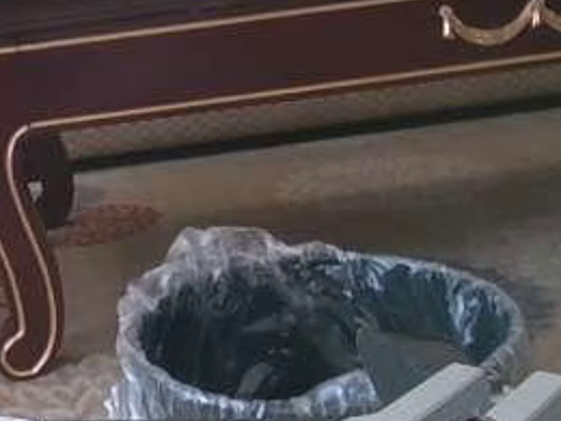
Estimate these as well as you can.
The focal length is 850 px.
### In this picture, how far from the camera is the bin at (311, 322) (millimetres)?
610

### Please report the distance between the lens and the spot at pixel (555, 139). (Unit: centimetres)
204.1

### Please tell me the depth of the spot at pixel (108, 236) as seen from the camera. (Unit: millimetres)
1596

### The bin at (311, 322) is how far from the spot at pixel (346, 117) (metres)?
1.686

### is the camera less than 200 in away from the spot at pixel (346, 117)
Yes.

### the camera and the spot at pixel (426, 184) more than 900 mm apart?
Yes.

